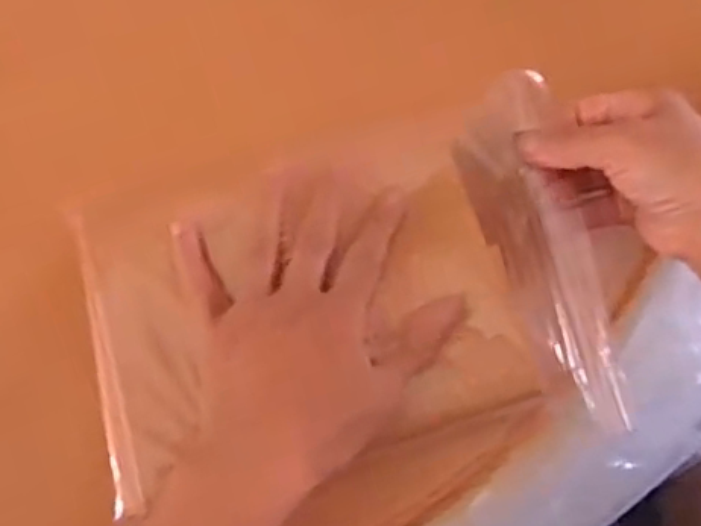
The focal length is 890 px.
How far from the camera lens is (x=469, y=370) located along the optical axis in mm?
422

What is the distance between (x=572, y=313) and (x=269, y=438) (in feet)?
0.528

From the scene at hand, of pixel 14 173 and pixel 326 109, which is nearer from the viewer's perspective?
pixel 14 173

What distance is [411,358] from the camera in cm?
41.3

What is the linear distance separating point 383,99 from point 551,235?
19.9 cm

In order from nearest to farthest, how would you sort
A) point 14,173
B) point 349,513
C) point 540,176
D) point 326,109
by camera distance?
point 349,513, point 540,176, point 14,173, point 326,109

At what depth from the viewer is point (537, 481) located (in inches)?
19.16

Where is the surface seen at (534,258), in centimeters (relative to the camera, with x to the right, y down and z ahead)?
(9.2, -0.2, 44.5)

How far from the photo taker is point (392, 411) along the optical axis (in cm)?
40.7

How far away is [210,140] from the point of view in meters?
0.590

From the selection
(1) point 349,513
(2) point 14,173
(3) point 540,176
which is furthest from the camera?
(2) point 14,173

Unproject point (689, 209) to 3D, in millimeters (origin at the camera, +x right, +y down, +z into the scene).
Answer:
(154, -24, 403)

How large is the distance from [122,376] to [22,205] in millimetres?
160

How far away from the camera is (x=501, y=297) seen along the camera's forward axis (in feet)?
1.394

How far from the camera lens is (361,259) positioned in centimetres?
41.9

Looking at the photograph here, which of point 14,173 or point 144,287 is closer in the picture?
point 144,287

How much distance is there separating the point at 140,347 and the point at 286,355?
0.077 meters

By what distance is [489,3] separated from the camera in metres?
0.624

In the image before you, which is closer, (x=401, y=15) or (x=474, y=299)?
(x=474, y=299)

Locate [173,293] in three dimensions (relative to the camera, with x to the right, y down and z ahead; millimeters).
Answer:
(-86, 15, 435)

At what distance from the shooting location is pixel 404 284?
0.425 meters

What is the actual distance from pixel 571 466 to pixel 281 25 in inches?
14.22

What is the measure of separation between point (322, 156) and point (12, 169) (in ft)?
0.666
